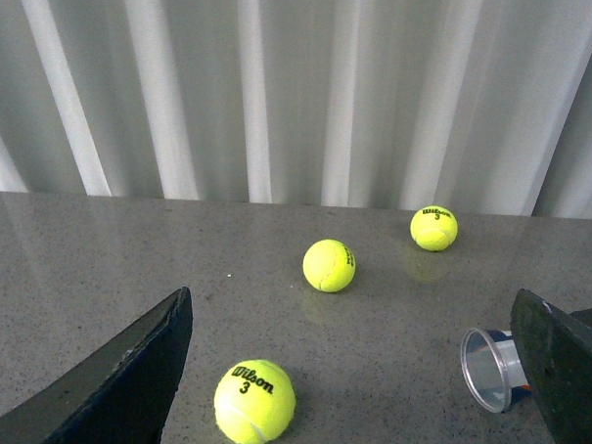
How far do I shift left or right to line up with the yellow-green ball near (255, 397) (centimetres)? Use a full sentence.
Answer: The side offset from the fingertips to the yellow-green ball near (255, 397) works out to 5.4 centimetres left.
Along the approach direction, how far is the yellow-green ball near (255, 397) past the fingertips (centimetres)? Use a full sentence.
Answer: The forward offset of the yellow-green ball near (255, 397) from the gripper's fingertips along the gripper's axis is 12.1 centimetres.
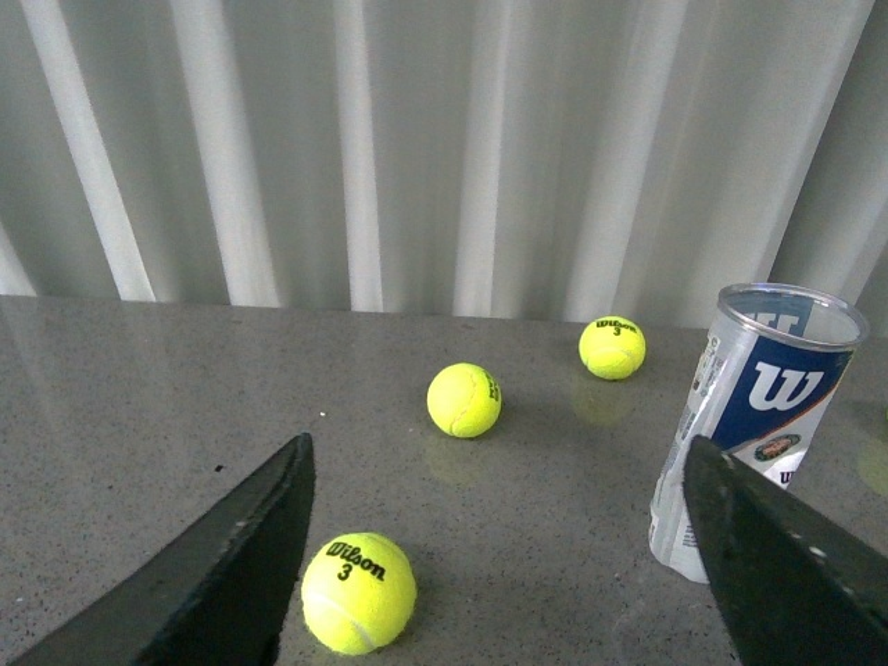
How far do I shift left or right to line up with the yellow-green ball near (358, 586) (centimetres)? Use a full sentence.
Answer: The side offset from the fingertips to the yellow-green ball near (358, 586) works out to 5.6 centimetres left.
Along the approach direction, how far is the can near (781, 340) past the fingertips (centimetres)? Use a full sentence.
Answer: The forward offset of the can from the gripper's fingertips along the gripper's axis is 16.7 centimetres.
